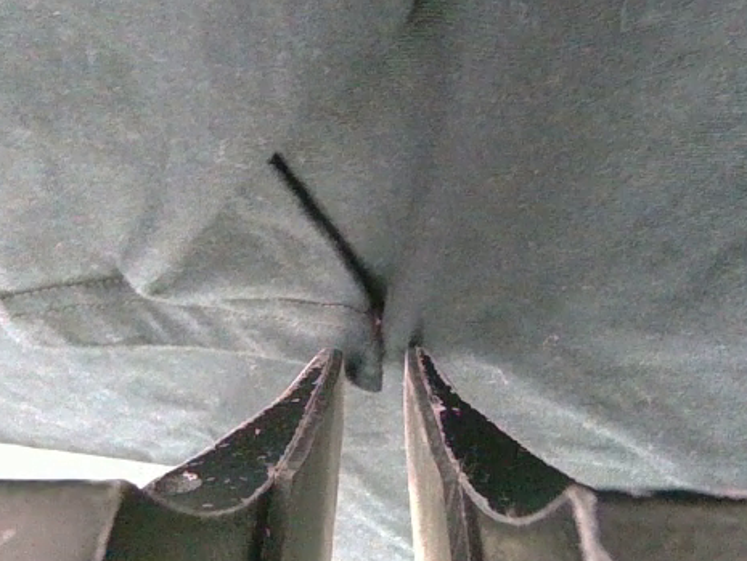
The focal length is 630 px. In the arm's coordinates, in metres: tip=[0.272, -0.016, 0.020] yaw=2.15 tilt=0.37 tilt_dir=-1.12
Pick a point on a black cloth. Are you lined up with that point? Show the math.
Black cloth: at (593, 114)
Where the gripper would land: (380, 342)
Error right in the image: about 0.033 m
Error up in the image: about 0.072 m
Image right, in the arm's axes = (cos(yaw), sin(yaw)) = (cos(2.15), sin(2.15)) = (-0.547, 0.837)
Image up, in the arm's axes = (-sin(yaw), cos(yaw)) = (-0.837, -0.547)
Move = error right * image right + error up * image up = 0.033 * (-0.547, 0.837) + 0.072 * (-0.837, -0.547) = (-0.078, -0.012) m
New position = tip + move = (0.272, -0.016) + (-0.078, -0.012) = (0.194, -0.028) m
Length of the move = sqrt((-0.078)^2 + (-0.012)^2) = 0.079 m
Lined up (within 0.02 m)? 0.079 >= 0.02, so no
